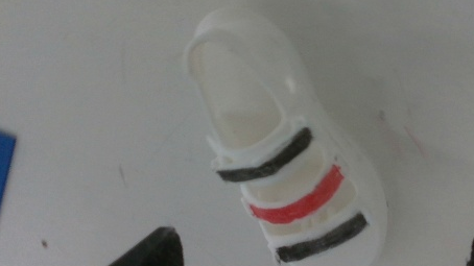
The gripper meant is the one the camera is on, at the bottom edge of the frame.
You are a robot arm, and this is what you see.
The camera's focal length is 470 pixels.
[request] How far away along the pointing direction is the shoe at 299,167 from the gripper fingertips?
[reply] About 7.4 cm.
